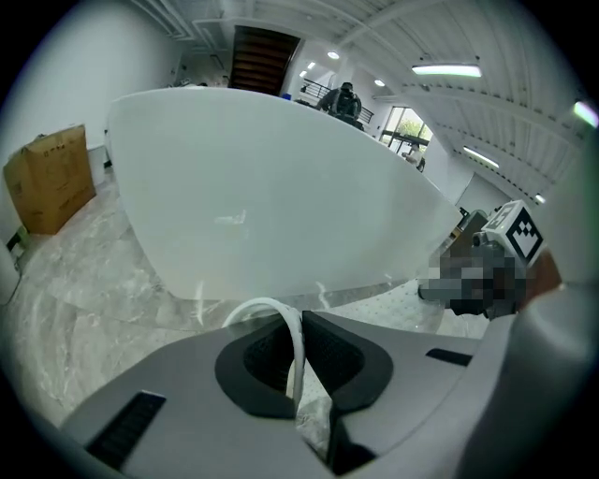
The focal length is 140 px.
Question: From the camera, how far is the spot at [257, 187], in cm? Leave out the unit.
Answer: 24.5

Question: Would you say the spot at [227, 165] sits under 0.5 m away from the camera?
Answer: Yep

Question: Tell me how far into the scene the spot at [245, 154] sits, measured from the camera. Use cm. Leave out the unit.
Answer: 20.1

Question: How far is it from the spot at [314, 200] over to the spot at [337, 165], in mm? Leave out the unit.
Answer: 85

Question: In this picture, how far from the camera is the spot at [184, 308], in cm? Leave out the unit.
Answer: 39.2

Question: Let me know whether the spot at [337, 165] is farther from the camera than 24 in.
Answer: Nope

